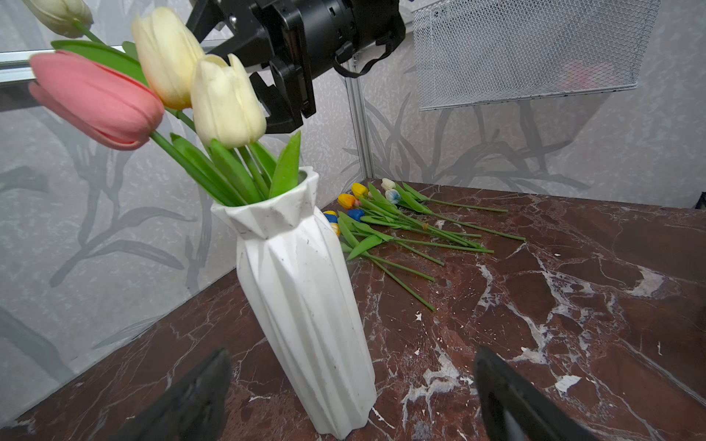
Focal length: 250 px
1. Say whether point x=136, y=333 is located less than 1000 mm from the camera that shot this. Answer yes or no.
yes
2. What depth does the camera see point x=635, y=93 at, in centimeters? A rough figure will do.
44
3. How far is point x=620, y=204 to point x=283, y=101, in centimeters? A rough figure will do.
61
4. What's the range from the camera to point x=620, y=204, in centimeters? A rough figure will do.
46
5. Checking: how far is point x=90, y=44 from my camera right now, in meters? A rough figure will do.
0.12
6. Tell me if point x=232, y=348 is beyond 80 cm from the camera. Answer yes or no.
no
